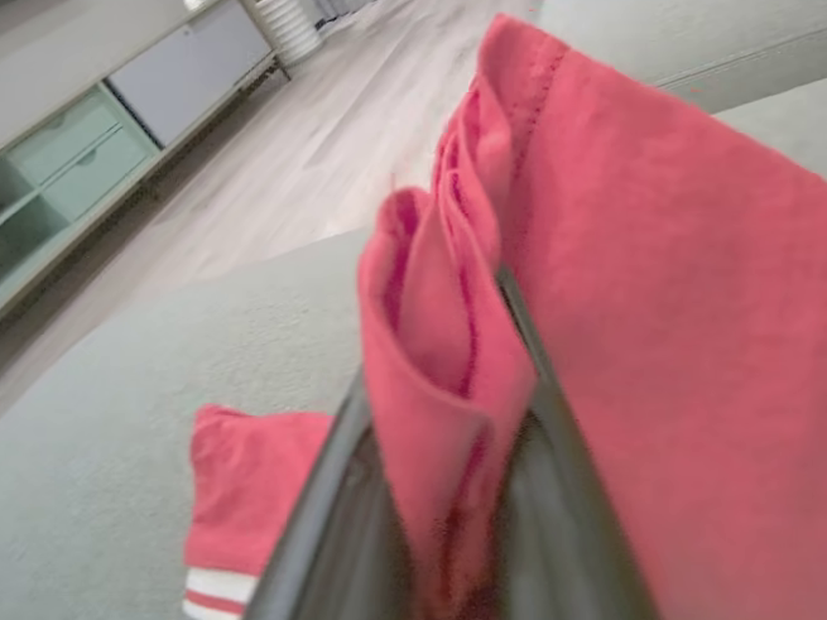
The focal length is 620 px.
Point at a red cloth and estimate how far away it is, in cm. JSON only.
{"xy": [254, 452], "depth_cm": 21.7}
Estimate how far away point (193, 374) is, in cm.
37.2
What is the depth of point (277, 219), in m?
1.649
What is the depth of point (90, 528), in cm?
29.8
